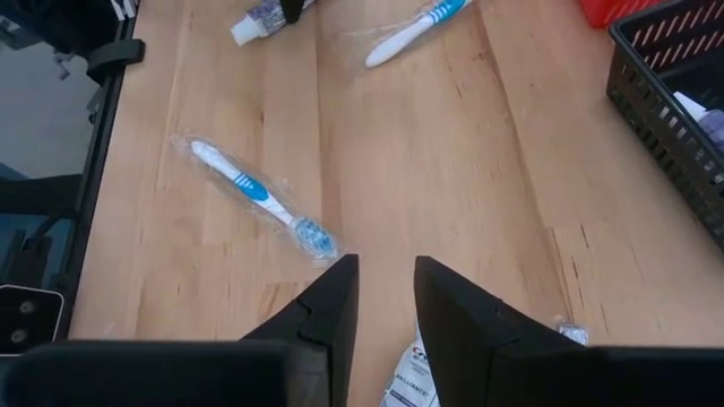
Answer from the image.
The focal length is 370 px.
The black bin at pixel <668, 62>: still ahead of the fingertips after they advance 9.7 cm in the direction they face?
Yes
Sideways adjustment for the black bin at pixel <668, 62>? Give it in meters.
right by 0.185
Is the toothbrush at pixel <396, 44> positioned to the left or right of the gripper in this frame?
right
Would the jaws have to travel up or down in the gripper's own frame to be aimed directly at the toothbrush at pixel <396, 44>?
up
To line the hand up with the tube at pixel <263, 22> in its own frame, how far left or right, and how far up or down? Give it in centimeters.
left by 9.6; up by 9.4
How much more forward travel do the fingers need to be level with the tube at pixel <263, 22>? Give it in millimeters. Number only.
263
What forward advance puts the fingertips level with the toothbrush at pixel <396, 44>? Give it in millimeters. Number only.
217
